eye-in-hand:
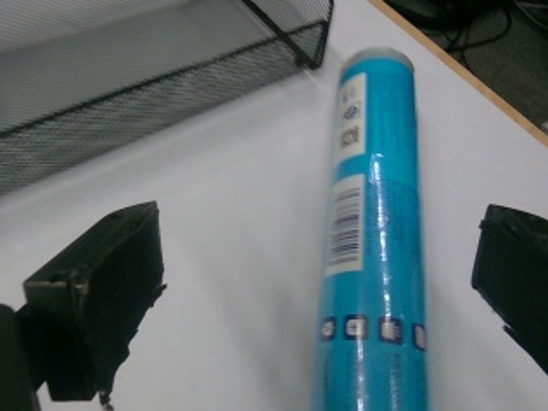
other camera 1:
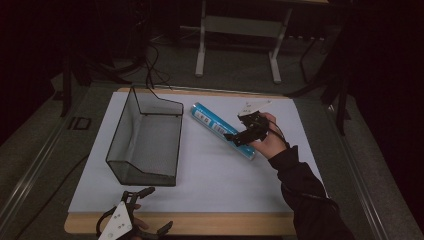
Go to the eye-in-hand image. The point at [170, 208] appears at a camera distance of twenty-six centimetres.
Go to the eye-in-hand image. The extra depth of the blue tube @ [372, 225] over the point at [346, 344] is three centimetres.
